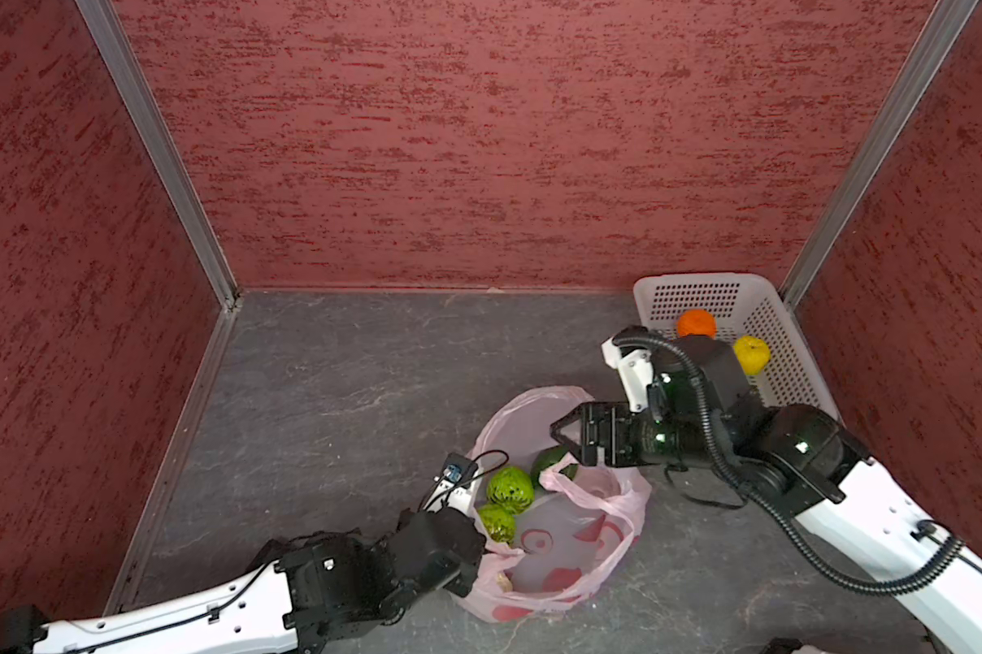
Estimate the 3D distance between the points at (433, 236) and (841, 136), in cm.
74.2
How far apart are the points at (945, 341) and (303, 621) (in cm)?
94.0
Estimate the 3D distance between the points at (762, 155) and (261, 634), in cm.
103.5
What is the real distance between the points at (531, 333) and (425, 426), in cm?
29.5
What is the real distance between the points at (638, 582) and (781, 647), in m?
0.219
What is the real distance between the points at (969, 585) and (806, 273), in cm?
91.8
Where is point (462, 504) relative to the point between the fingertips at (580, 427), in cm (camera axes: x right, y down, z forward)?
-13.8, 7.7, -5.5
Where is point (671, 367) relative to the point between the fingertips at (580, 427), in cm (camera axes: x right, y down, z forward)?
4.8, -7.7, -18.9
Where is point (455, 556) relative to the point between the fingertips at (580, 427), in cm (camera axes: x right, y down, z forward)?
-14.0, 9.1, -17.6
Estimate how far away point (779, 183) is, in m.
1.080
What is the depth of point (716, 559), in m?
0.889
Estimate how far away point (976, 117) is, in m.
0.814
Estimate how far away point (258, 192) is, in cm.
108.8
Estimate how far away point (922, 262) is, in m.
0.916
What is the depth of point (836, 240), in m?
1.134
